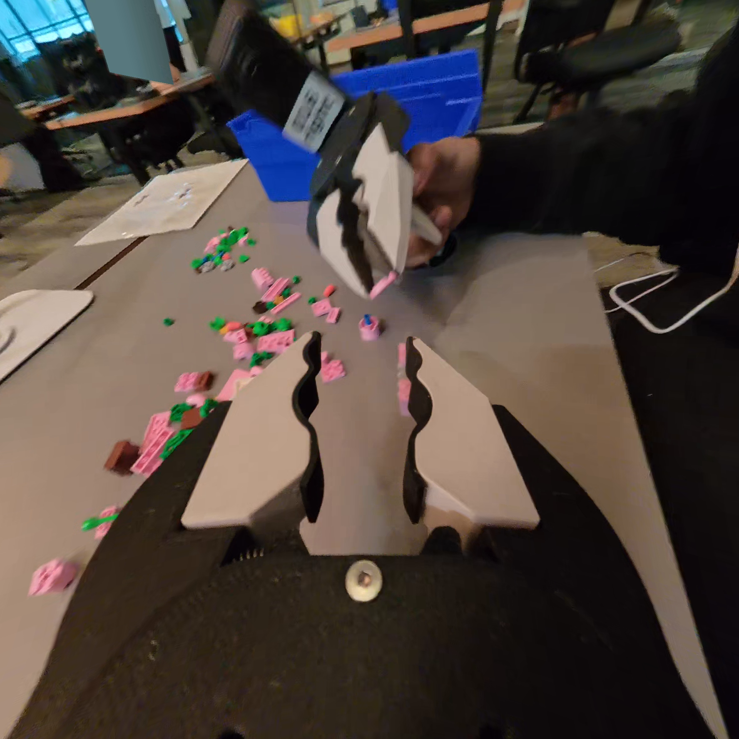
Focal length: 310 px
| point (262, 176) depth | 44.7 cm. |
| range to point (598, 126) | 25.8 cm. |
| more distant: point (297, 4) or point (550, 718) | Point (297, 4). |
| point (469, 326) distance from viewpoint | 24.8 cm. |
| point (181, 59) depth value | 339.8 cm. |
